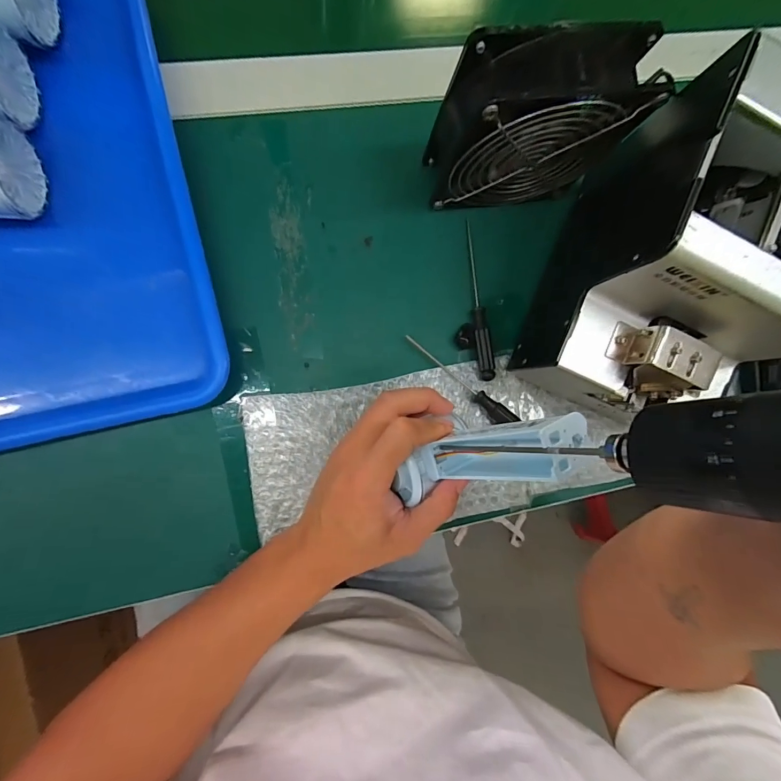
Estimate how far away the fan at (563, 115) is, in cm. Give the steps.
Edge pixels: (443, 96), (671, 96)
Real size across the line of sight ~ 15.6 cm
Apparent size = 671 - 443 = 228 px
Focal length ~ 400 px
Depth = focal length * real size / apparent size = 400 * 15.6 / 228 = 27.4 cm
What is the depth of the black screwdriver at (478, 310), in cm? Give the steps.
Edge pixels: (466, 221), (488, 381)
Real size across the line of sight ~ 13.1 cm
Apparent size = sqrt((488 - 466)**2 + (381 - 221)**2) = 162 px
Depth = focal length * real size / apparent size = 400 * 13.1 / 162 = 32.3 cm
